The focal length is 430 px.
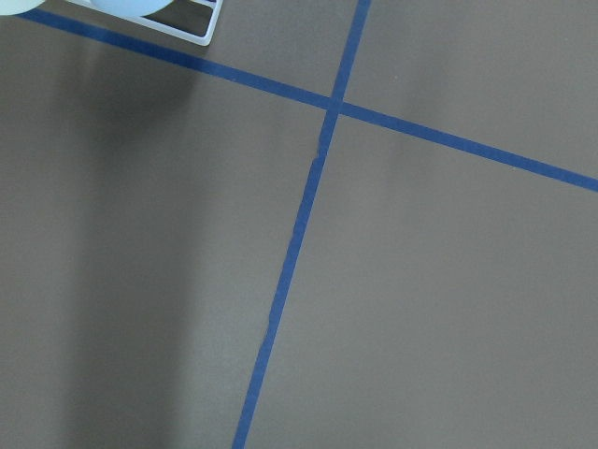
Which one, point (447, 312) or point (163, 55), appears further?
point (447, 312)

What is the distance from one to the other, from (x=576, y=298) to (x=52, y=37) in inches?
18.74

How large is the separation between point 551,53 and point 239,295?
0.325m

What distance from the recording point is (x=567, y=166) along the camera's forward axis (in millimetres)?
366

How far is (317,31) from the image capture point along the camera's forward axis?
0.338 metres

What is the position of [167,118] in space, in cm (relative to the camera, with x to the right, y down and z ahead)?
(-10.2, -8.1, 33.4)

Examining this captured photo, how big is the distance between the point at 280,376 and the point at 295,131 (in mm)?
201

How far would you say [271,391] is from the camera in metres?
0.359

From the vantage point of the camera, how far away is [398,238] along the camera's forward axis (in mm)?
358

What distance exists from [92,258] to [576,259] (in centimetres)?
40.4

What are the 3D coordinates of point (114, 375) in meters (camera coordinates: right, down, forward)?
(-0.149, 0.122, 0.347)

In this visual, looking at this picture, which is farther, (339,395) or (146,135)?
(339,395)

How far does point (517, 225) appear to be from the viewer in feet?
1.202

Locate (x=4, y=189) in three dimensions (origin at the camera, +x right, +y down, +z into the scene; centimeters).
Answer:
(-22.5, -2.6, 32.8)

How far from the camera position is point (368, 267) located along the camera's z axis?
0.358 metres

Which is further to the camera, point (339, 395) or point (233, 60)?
point (339, 395)

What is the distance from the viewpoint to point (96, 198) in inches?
13.17

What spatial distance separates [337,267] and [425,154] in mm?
118

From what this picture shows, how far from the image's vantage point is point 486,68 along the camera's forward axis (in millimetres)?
353

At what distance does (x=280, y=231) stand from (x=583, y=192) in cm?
26.1

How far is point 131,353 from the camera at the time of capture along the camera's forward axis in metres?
0.346
